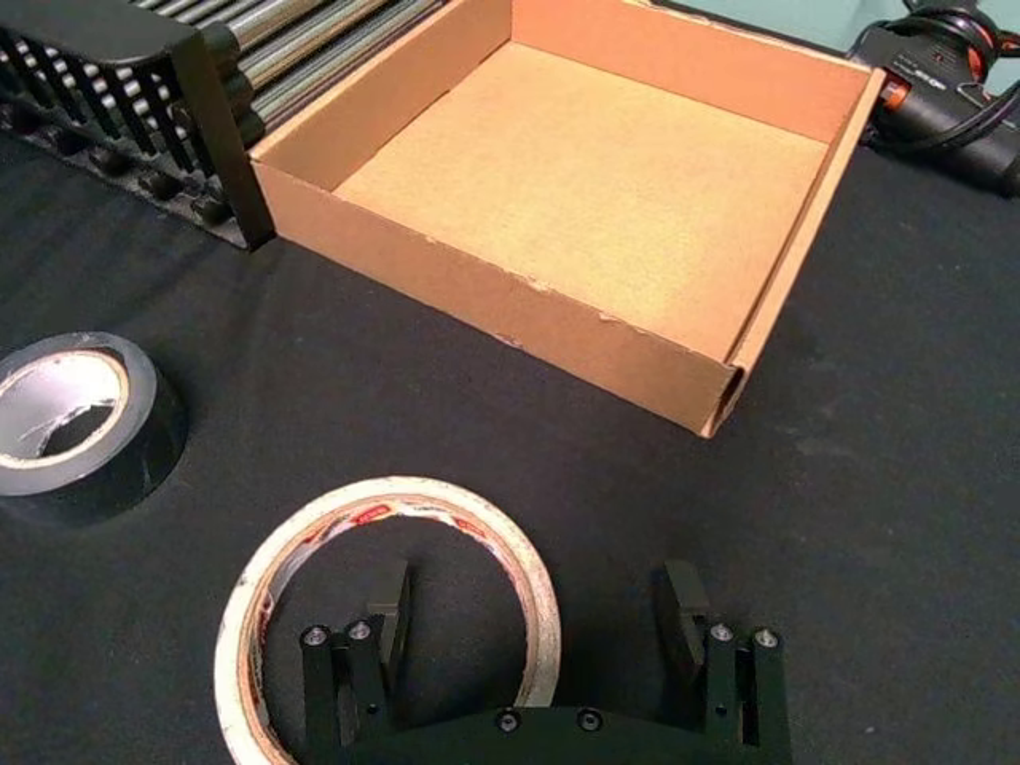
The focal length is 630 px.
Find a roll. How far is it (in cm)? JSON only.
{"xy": [58, 466], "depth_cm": 17.8}
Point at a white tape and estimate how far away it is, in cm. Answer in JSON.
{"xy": [376, 501], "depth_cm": 19.6}
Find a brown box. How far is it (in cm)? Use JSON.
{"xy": [596, 179], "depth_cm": 29.0}
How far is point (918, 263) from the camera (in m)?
0.264
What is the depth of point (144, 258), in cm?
26.1
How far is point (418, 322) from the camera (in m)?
0.242
